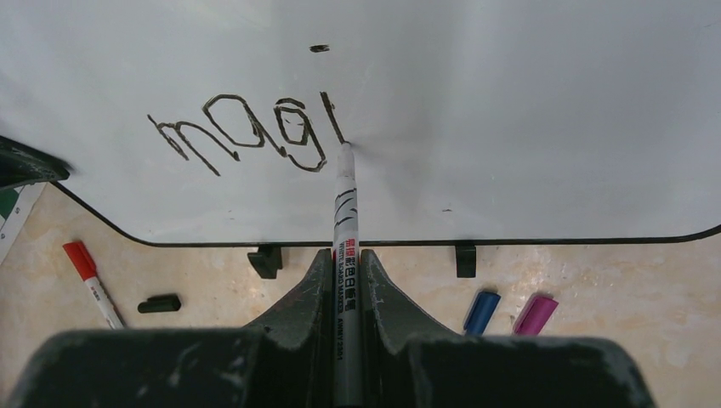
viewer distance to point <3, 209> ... 38.0 centimetres
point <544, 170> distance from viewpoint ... 18.7 centimetres
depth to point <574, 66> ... 14.0 centimetres
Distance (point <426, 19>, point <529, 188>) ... 11.1 centimetres
